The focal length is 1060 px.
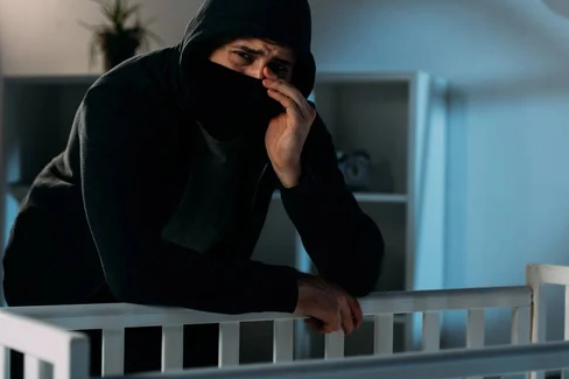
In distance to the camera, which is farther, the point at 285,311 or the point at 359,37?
the point at 359,37

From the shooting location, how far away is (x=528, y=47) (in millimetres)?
2906

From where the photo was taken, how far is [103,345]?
1.48m

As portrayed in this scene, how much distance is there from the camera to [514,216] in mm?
2929

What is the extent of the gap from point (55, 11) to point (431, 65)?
50.5 inches

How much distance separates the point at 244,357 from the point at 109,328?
1.70m

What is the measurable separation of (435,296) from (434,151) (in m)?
1.25

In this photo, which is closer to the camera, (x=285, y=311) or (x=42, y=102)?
(x=285, y=311)

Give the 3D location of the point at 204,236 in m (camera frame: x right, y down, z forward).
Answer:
(-0.12, 0.07, 1.61)

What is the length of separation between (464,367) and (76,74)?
8.00 feet

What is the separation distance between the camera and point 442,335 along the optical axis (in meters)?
3.00

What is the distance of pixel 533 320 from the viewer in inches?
72.6

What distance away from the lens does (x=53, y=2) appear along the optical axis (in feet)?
11.4

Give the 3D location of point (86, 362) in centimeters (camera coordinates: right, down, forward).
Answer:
(-18, 16, 98)

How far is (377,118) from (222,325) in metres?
1.59

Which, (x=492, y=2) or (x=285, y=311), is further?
(x=492, y=2)

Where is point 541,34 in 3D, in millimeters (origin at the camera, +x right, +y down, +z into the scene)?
(701, -423, 2891)

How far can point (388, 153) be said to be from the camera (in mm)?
3036

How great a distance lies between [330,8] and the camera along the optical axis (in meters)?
3.11

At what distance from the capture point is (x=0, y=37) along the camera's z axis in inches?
139

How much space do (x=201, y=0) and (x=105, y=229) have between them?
1.99 meters
